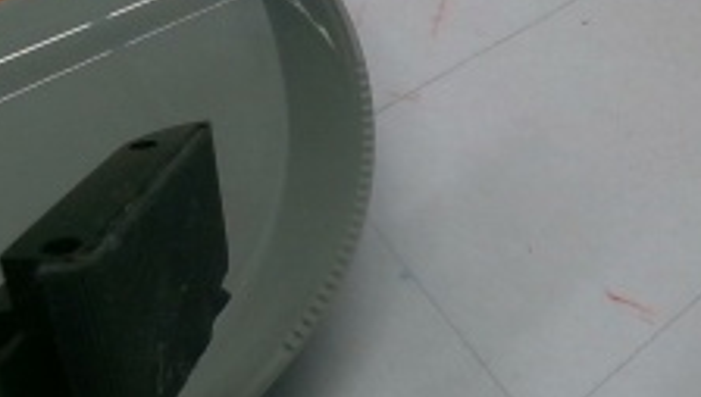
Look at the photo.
- Which lies at a shorter distance from the camera: pixel (176,154) or the dustpan @ (14,101)?
- pixel (176,154)
- Can you tell if pixel (536,39) is closer to the camera than pixel (98,242)?
- no
- Please report the distance between the lens and pixel (558,154). (Unit: cm)
- 18.3 centimetres
